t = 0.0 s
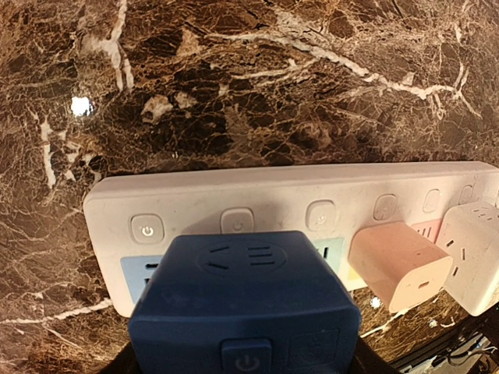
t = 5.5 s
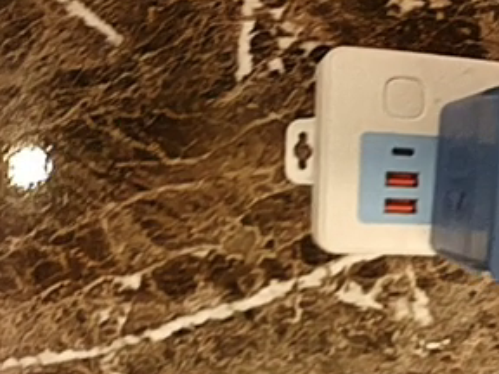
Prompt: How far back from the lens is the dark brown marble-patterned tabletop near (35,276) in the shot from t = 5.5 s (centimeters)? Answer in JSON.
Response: {"estimate_cm": 24.8}

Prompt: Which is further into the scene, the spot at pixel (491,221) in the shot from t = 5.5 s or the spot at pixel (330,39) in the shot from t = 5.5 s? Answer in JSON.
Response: {"estimate": "spot at pixel (330,39) in the shot from t = 5.5 s"}

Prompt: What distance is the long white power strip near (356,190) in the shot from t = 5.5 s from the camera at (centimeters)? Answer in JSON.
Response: {"estimate_cm": 21.7}

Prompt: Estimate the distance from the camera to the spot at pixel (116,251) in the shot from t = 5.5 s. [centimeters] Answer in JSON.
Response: {"estimate_cm": 24.8}

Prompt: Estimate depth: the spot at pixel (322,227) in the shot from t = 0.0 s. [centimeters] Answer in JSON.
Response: {"estimate_cm": 13.0}

